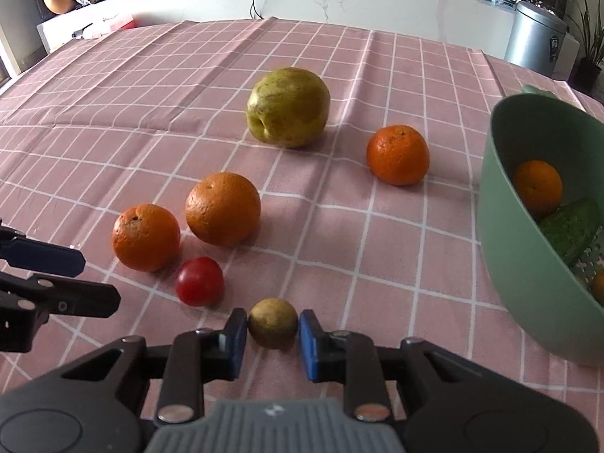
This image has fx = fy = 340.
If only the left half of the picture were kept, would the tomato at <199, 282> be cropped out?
no
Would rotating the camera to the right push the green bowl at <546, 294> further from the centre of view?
no
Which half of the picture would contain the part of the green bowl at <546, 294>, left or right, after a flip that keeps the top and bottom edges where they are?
left
